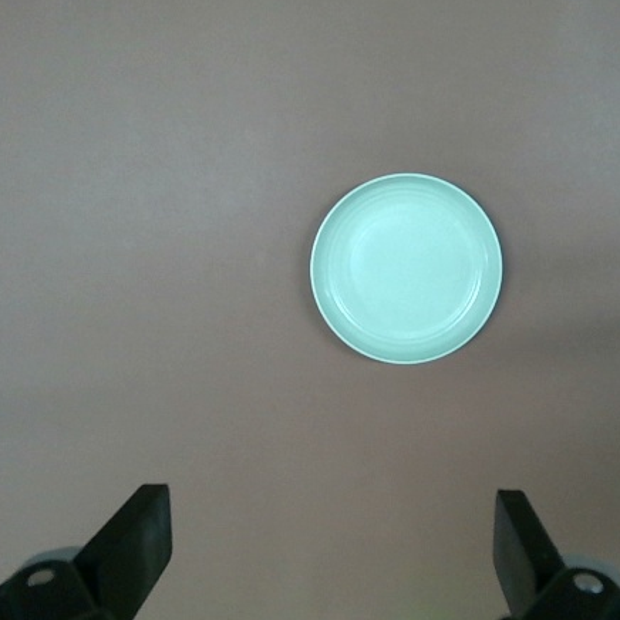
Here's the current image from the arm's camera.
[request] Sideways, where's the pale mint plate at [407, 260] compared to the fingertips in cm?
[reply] 5.1 centimeters right
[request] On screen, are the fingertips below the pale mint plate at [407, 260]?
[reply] yes
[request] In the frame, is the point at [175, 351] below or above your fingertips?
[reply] above
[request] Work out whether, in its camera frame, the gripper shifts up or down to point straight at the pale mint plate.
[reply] up
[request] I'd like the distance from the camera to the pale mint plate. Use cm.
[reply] approximately 59.3 centimeters
